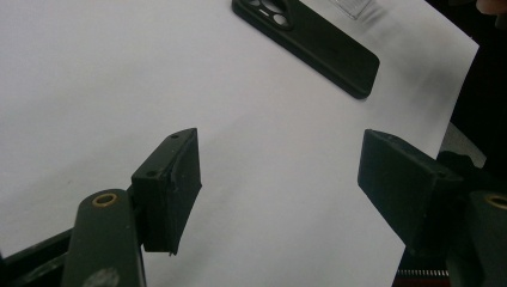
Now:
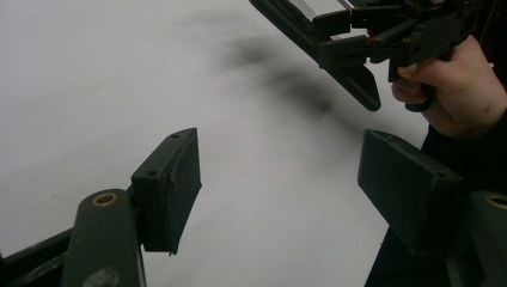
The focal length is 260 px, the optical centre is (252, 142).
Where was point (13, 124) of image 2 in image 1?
[18, 113]
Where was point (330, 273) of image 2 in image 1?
[367, 239]
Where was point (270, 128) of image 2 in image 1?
[288, 92]
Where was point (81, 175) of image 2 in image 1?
[94, 159]
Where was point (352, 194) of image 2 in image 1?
hidden
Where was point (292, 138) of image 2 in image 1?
[313, 100]
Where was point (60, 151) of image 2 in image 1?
[69, 136]
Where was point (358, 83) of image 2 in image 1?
moved
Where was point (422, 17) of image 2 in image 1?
out of view
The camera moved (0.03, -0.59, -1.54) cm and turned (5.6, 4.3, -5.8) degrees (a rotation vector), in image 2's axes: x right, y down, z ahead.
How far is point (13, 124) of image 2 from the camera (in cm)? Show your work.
Match in image 1: (18, 113)
Lens distortion: small
With the camera's turn undone = (18, 113) rotated by (-5.6, -4.3, 5.8) degrees = (-14, 111)
Parallax in x = -14 - 13 = -27 px
Pixels from centre = -14 - 252 = -266 px
Depth = (focal length * move right - pixels from centre * move ahead) / parallax = (260 * 0.03 - (-266) * (-1.54)) / (-27) = (7.8 - 409.64) / (-27) = -401.84 / (-27) = 14.9 cm
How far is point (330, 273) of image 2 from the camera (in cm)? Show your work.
Match in image 1: (367, 239)
Lens distortion: small
With the camera's turn undone = (367, 239) rotated by (-5.6, -4.3, 5.8) degrees = (337, 276)
Parallax in x = 337 - 330 = 7 px, too small to triangulate
Depth by eye: about 19.7 cm
